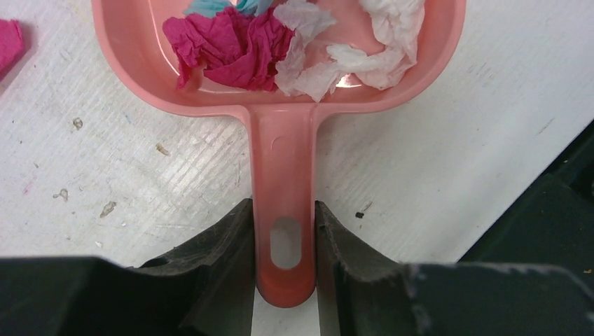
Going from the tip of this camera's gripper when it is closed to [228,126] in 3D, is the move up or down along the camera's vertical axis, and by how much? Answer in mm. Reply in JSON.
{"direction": "up", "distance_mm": 39}

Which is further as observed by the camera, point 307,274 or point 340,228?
point 307,274

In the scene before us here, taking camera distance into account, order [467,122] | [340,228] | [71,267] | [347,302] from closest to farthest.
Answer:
[71,267] → [347,302] → [340,228] → [467,122]

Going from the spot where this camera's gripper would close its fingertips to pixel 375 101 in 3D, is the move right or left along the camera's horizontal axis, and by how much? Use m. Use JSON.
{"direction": "right", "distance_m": 0.037}

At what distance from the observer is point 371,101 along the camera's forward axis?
11.8 cm

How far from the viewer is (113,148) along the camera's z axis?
0.490 ft

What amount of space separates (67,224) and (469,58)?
217mm

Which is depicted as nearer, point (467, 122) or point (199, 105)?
point (199, 105)

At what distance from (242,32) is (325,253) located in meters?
0.100

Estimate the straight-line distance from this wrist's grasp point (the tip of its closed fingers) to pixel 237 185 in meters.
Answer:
0.026

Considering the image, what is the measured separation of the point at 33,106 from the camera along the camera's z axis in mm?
146

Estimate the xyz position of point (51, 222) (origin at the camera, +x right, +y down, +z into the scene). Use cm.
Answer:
(-12.5, 2.6, 15.4)

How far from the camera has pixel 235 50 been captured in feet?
0.435

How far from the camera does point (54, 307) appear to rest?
31mm

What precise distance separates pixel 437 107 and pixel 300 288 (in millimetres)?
107

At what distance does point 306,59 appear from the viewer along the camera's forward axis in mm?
138

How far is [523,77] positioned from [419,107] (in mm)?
53

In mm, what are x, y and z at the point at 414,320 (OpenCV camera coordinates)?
(15, 18, 37)

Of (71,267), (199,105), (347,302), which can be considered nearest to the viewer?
(71,267)

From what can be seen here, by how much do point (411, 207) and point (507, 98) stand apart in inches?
2.80

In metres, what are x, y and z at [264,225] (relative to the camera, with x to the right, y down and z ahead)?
(-0.013, 0.023, 0.129)

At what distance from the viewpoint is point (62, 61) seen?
0.144 m

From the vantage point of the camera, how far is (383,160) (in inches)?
5.94

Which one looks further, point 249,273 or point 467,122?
point 467,122

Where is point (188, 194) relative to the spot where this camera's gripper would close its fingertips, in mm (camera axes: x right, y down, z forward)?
(-49, -6, 3)

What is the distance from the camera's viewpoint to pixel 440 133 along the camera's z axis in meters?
0.149

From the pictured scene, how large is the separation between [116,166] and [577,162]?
233mm
